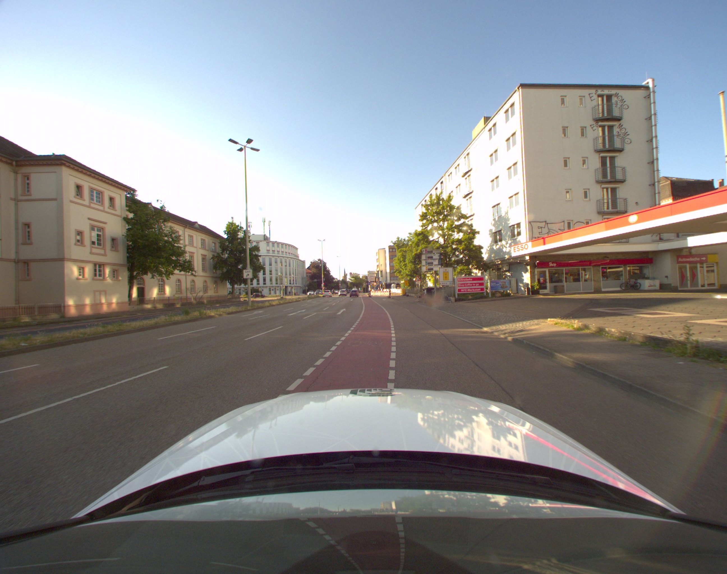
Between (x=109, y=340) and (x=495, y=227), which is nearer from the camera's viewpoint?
(x=109, y=340)

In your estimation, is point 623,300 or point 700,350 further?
point 623,300

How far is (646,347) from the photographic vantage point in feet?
18.3

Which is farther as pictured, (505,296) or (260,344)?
(505,296)

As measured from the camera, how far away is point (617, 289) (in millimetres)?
24140

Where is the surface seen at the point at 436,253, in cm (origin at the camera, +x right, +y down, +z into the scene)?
(661, -309, 2653)

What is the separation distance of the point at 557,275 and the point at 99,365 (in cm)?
3388

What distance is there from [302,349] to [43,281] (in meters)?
29.3

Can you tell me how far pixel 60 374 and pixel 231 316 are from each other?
41.2ft

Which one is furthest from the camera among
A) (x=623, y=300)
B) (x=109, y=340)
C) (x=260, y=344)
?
(x=623, y=300)

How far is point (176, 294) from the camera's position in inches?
1641

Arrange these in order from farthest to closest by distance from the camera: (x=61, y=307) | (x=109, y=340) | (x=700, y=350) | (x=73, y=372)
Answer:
(x=61, y=307) > (x=109, y=340) > (x=73, y=372) > (x=700, y=350)

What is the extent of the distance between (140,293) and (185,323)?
29056 millimetres

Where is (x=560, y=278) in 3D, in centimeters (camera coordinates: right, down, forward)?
(1975, -69, 2805)

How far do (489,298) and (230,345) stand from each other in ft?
65.8

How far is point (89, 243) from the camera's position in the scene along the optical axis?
24.5 metres

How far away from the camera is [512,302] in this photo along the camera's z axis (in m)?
19.1

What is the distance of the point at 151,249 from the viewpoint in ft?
92.5

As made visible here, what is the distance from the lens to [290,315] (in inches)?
660

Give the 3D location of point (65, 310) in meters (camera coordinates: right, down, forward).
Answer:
(-24.85, 2.06, 22.29)

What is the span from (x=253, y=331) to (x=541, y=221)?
24.7m

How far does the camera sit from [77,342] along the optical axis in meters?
8.61

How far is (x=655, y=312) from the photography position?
10.5 m
